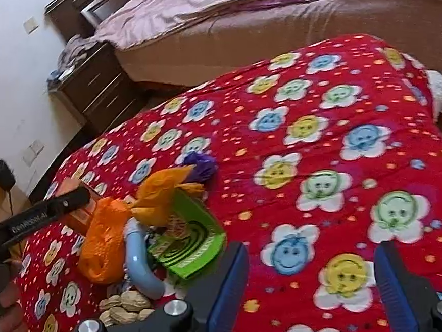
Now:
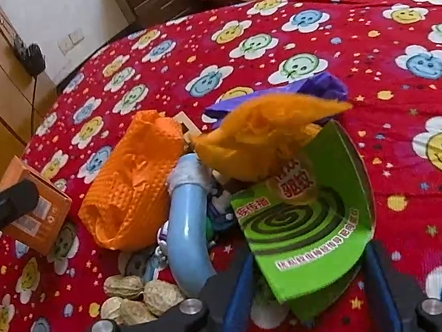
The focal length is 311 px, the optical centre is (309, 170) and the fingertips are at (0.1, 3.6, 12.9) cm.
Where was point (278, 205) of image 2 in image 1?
[173, 242]
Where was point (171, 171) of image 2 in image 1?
[124, 229]
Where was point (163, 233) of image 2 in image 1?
[125, 264]
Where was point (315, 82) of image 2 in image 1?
[189, 158]
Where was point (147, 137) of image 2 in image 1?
[107, 213]
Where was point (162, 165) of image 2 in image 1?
[119, 226]
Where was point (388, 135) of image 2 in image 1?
[241, 177]
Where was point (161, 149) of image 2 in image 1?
[116, 218]
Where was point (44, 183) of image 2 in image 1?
[47, 265]
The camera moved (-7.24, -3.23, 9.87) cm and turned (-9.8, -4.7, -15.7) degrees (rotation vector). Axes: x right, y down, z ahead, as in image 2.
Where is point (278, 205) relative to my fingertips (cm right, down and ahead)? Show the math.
Same point in image 1: (173, 242)
Lens distortion: too large to triangulate
Depth ≈ 13.4 cm
Right of the camera = (x − centre x) × depth / focal length = (278 − 309) × 13.4 / 311 = -1.3 cm
Down from the camera = (y − centre y) × depth / focal length = (205 − 170) × 13.4 / 311 = 1.5 cm
From the fingertips = (right, down, depth) − fingertips = (-1.3, 1.5, 13.4) − (0.1, 3.6, 12.9) = (-1.4, -2.1, 0.5) cm
Between the fingers? no
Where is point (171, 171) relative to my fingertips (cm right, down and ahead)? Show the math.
Same point in image 1: (124, 229)
Lens distortion: significant, but it mostly cancels in the depth
Corrected for the turn = (124, 229) rotated by (9.8, 4.7, 15.7) degrees = (156, 128)
Shift in y = 128 − 171 = -43 px
Pixels from centre = 128 − 170 = -42 px
Depth = (focal length × move down − pixels from centre × move ahead) / shift = (311 × (-3.23) − (-42) × 9.87) / (-43) = (-1004.53 − (-414.54)) / (-43) = -589.99 / (-43) = 13.7 cm
Right of the camera ≈ -6.5 cm
Down from the camera ≈ 0.1 cm
From the fingertips = (right, down, depth) − fingertips = (-6.5, 0.1, 13.7) − (0.1, 3.6, 12.9) = (-6.6, -3.5, 0.8) cm
Between the fingers? no
